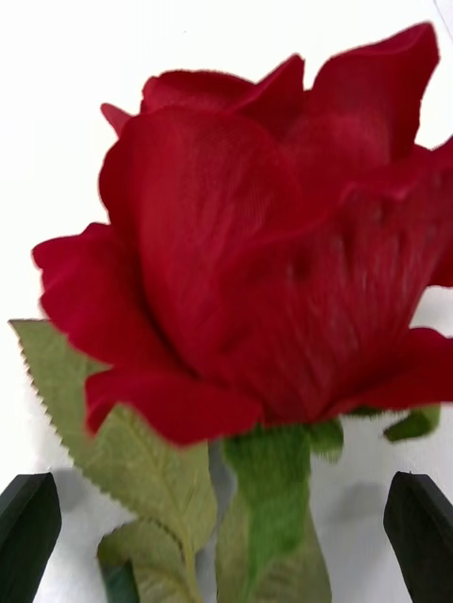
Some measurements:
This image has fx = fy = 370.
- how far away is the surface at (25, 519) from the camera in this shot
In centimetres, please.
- 8.6 cm.
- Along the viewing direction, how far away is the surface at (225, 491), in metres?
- 0.105 m.
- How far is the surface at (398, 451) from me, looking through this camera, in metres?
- 0.109 m.
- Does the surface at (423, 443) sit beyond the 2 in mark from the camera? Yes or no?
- Yes.
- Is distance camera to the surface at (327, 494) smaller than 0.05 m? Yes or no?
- No.
